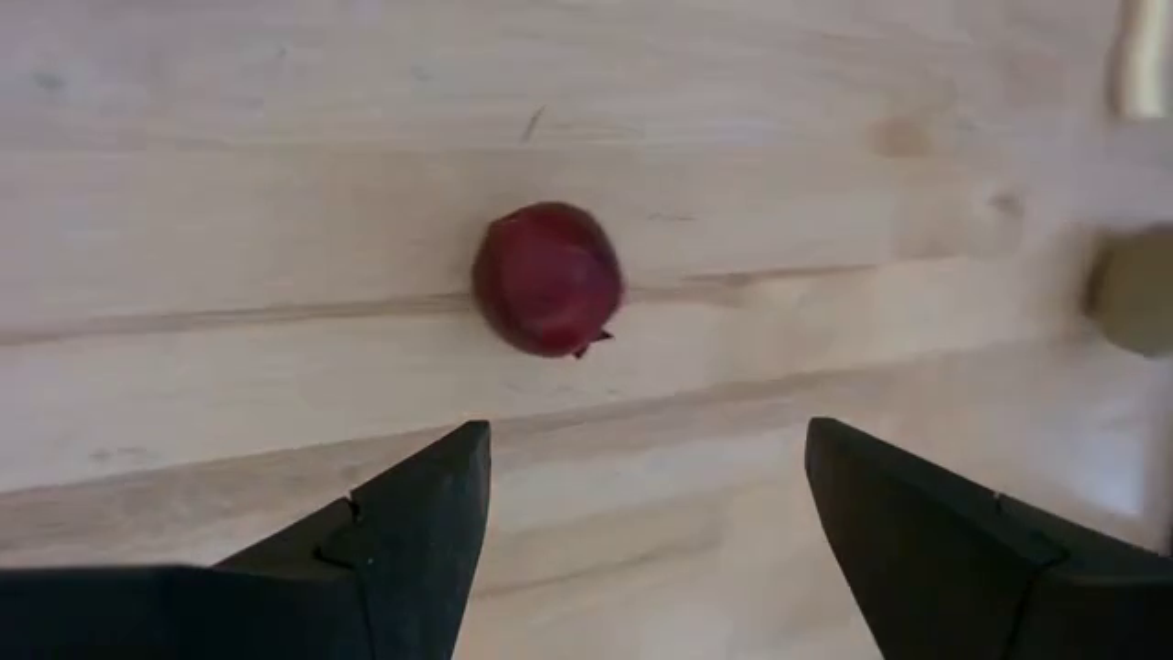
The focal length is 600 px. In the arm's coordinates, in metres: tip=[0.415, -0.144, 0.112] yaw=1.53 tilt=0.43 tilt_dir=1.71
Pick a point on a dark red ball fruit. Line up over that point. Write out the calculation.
Dark red ball fruit: pixel (547, 277)
Spot straight below the gripper: (518, 336)
Error right in the picture: about 0.009 m
Error up in the picture: about 0.017 m
Picture right, in the arm's axes = (cos(yaw), sin(yaw)) = (cos(1.53), sin(1.53)) = (0.041, 0.999)
Picture up, in the arm's axes = (-sin(yaw), cos(yaw)) = (-0.999, 0.041)
Move = error right * picture right + error up * picture up = 0.009 * (0.041, 0.999) + 0.017 * (-0.999, 0.041) = (-0.017, 0.010) m
Goal = tip + move = (0.415, -0.144) + (-0.017, 0.010) = (0.398, -0.134) m
Length of the move = sqrt((-0.017)^2 + 0.010^2) = 0.01972 m
Lined up to begin with (within 0.02 m)? 0.01972 < 0.02, so yes
